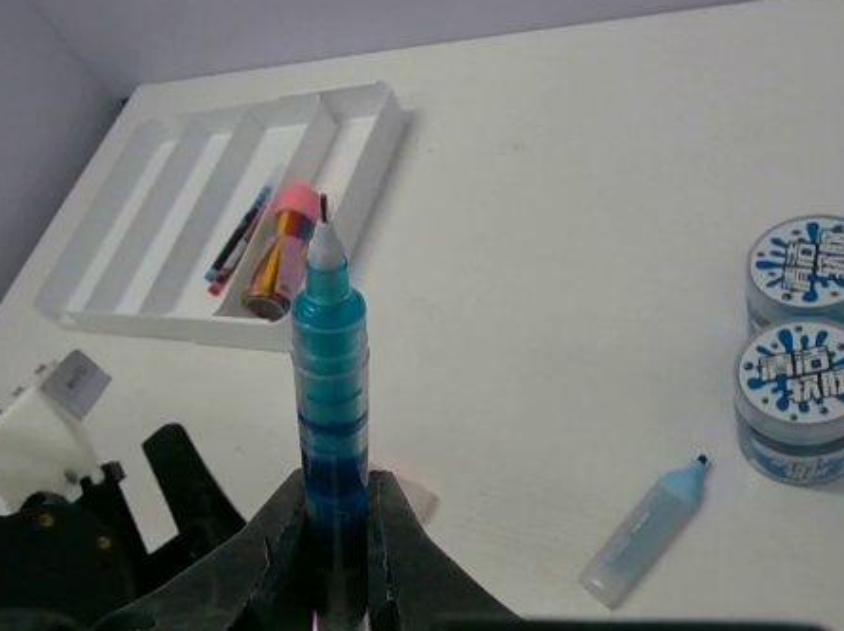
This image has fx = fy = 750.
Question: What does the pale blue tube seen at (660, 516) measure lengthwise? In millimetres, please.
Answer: It comes to about 102 millimetres.

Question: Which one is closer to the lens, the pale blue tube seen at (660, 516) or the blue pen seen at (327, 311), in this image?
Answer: That's the blue pen.

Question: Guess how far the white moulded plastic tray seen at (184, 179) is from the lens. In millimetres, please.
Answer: That's 804 millimetres.

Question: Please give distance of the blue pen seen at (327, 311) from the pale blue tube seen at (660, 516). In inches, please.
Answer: Somewhere around 14.8 inches.

